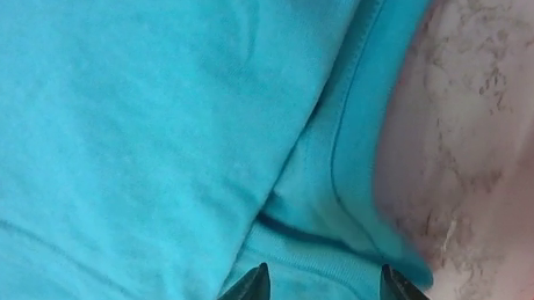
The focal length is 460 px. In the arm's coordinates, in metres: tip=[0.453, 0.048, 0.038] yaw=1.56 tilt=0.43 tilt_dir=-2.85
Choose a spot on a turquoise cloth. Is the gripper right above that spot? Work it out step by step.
Turquoise cloth: pixel (143, 77)
Spot straight below the gripper: (330, 250)
Offset right in the picture ≈ -0.062 m
Offset up in the picture ≈ 0.060 m
Picture right, in the arm's axes = (cos(yaw), sin(yaw)) = (cos(1.56), sin(1.56)) = (0.011, 1.000)
Picture up, in the arm's axes = (-sin(yaw), cos(yaw)) = (-1.000, 0.011)
Move = offset right × picture right + offset up × picture up = -0.062 × (0.011, 1.000) + 0.060 × (-1.000, 0.011) = (-0.061, -0.061) m
New position = tip + move = (0.453, 0.048) + (-0.061, -0.061) = (0.392, -0.013) m
Length of the move = √((-0.061)² + (-0.061)²) = 0.086 m
Lined up (within 0.02 m)? 0.086 ≥ 0.02, so no
